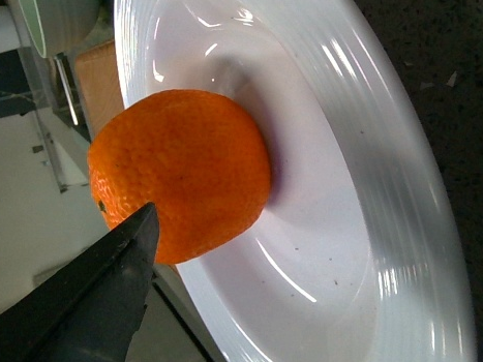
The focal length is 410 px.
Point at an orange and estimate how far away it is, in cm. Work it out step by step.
Pixel: (184, 151)
Edge pixels: (104, 214), (258, 130)
Apparent size = √((258 − 104)² + (214 − 130)²) = 175 px
Real size ≈ 6.8 cm
Depth = focal length × real size ÷ apparent size = 410 × 6.8 ÷ 175 = 15.9 cm
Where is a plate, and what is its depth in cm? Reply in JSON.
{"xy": [348, 271], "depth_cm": 15.8}
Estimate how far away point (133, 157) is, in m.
0.150
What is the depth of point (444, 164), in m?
0.115
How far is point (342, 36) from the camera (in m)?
0.084
